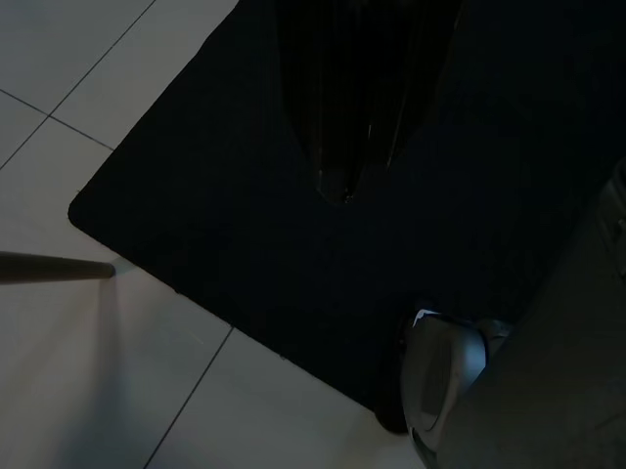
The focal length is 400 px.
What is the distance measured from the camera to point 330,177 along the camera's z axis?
8.6cm

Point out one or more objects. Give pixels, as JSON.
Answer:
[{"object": "dark mat", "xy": [244, 245]}]

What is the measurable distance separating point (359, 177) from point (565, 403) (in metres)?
0.083

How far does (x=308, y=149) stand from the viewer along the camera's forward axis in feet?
0.269

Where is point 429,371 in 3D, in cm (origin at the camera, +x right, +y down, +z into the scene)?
(7.5, 9.1, 25.4)

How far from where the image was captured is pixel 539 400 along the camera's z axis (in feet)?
0.379

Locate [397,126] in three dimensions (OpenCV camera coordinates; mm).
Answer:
(15, -19, 73)

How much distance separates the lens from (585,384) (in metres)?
0.097

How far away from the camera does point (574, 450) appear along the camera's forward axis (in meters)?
0.103

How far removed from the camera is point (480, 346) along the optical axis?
217mm

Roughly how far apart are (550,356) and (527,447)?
0.036m

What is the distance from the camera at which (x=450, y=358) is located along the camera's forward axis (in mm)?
227

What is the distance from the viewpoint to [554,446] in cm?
11.1
